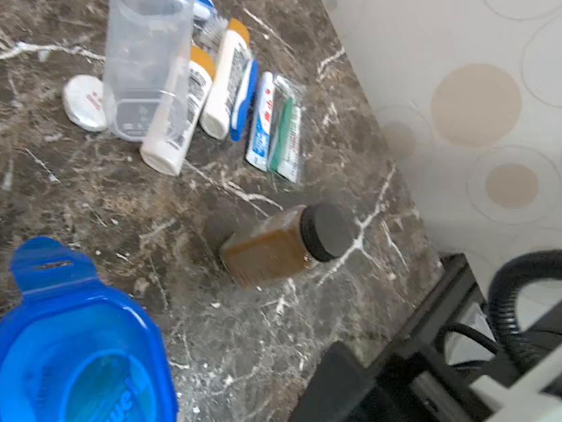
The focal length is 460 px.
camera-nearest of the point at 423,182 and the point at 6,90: point at 6,90
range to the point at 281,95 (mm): 532
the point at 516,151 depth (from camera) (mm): 698
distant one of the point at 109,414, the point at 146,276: point at 146,276
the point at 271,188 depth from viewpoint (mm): 499
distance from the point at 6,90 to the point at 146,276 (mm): 175
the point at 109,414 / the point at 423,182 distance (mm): 674
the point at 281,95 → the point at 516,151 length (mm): 346
